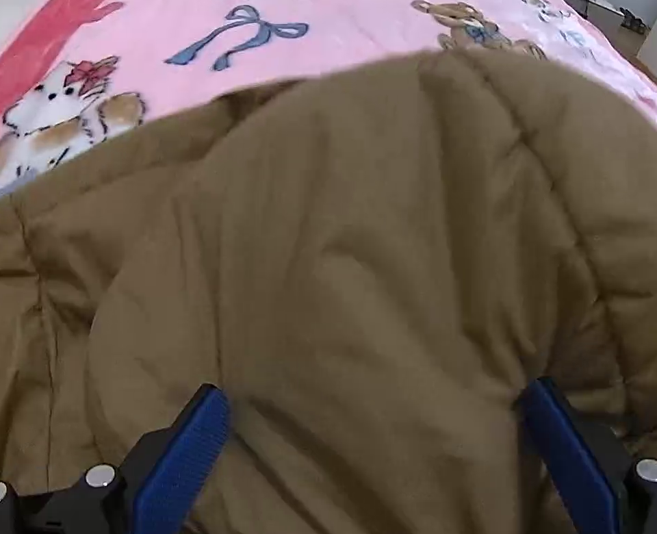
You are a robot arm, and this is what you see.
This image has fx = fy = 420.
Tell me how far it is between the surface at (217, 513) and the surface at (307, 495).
2.8cm

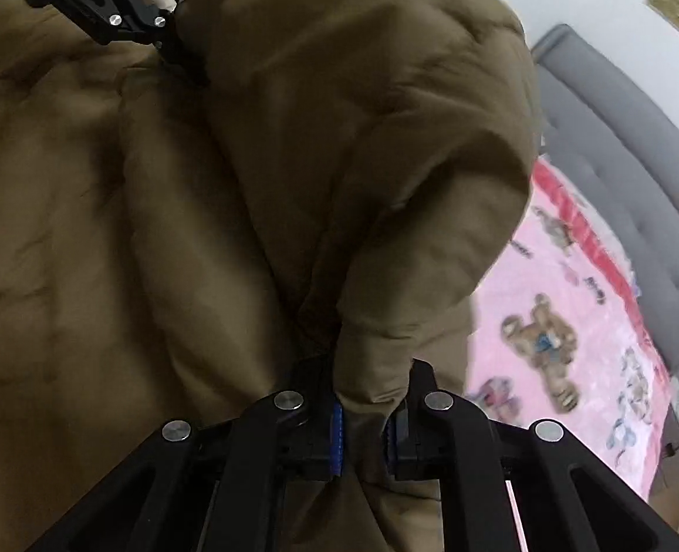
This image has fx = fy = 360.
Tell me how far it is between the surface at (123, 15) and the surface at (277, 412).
20.0cm

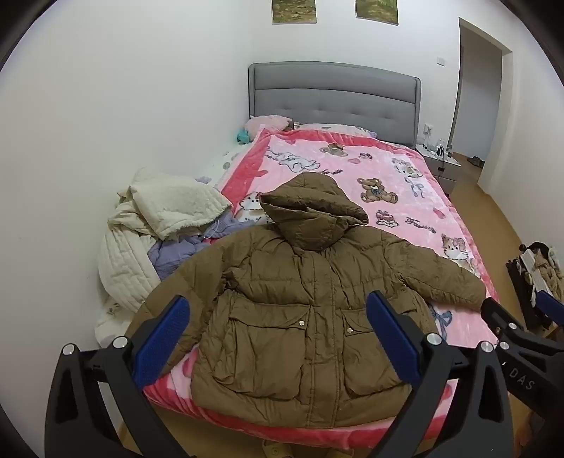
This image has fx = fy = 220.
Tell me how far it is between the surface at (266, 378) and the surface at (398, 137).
199.9cm

